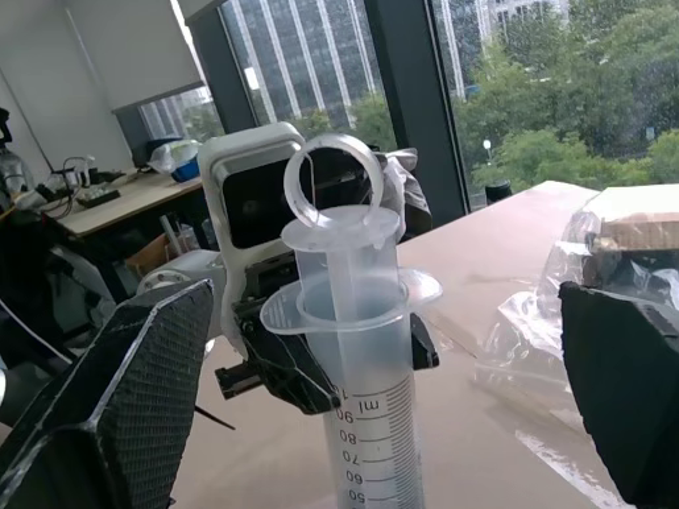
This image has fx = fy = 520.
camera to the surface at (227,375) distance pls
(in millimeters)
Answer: Roughly 218mm.
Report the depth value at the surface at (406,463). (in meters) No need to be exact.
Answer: Estimated at 0.20m.
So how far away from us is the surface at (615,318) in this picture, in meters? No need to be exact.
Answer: It's 0.08m away.
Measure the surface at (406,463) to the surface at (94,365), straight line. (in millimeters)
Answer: I get 165mm.
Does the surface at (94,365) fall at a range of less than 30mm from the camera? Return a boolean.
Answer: false
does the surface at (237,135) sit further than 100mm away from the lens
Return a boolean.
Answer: true
